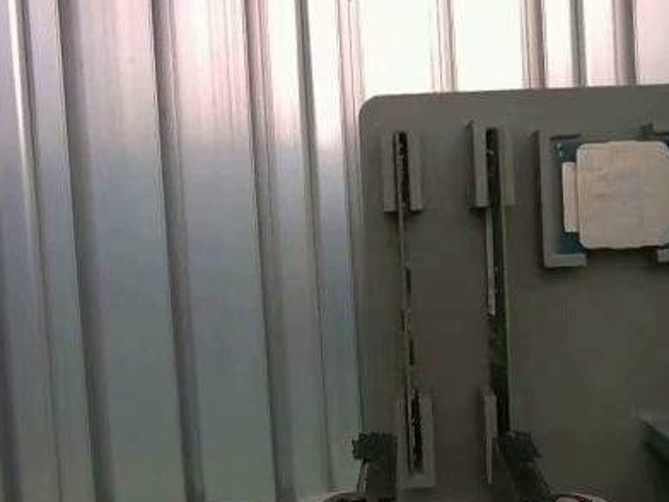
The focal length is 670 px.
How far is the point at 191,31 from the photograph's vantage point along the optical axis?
298mm

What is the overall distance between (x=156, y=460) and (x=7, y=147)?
0.151 meters

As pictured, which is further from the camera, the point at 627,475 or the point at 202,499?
the point at 202,499

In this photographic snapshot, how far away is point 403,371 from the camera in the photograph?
0.274 meters

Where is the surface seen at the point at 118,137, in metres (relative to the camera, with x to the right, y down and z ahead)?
(-0.093, -0.049, 0.302)

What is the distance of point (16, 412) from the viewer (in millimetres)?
311

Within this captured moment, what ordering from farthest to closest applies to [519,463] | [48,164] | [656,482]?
[48,164], [656,482], [519,463]

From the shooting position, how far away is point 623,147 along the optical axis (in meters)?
0.260

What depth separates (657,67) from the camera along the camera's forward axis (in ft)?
0.913

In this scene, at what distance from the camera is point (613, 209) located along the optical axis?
0.860 feet

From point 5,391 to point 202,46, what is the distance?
17.4 centimetres

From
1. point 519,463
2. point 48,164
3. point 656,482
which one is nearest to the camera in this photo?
point 519,463

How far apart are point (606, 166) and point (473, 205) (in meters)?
0.056

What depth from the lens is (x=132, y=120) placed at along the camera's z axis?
0.302 m

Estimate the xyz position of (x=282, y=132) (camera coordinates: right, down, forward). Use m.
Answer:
(-0.022, -0.052, 0.296)

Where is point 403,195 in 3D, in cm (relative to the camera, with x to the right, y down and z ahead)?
(2.8, -2.2, 26.7)

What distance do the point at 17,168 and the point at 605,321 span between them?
0.262m

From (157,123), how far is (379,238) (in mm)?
109

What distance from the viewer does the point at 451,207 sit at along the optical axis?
28.0 centimetres

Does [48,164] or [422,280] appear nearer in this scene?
[422,280]

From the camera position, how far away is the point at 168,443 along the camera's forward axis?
12.02 inches

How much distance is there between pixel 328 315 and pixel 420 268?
0.046m

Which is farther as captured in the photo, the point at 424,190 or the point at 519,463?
the point at 424,190
